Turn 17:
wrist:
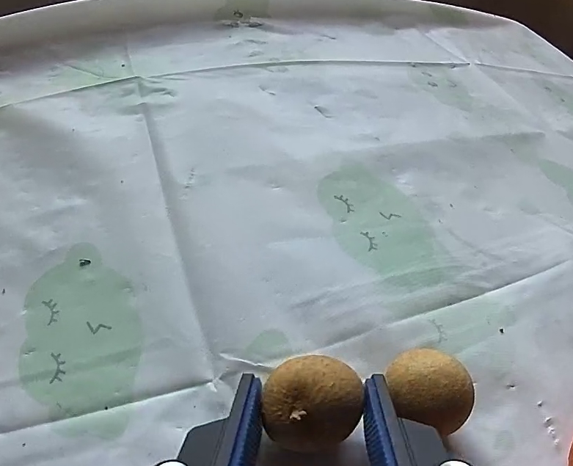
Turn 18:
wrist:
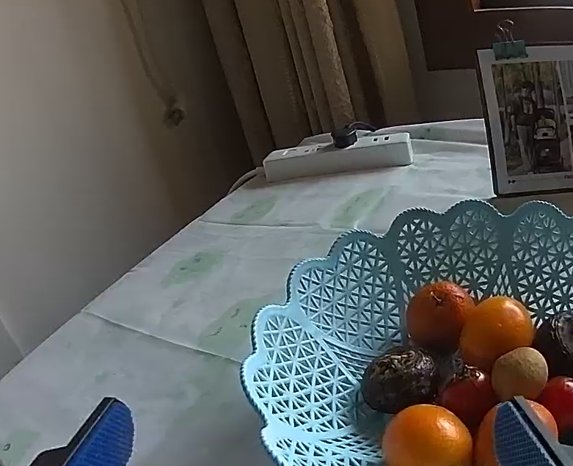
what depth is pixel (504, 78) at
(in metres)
0.370 m
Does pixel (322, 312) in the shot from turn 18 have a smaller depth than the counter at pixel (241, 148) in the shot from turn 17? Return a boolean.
false
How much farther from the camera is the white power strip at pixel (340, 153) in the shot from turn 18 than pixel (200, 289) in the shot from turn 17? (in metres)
0.391 m
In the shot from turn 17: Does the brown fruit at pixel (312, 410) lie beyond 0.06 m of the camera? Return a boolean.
true
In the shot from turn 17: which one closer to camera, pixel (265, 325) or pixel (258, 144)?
pixel (265, 325)
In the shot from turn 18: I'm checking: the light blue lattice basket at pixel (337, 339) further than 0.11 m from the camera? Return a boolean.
true
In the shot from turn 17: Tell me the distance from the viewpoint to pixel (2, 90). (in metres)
0.233 m
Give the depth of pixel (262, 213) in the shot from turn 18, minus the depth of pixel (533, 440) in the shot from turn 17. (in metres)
0.370 m
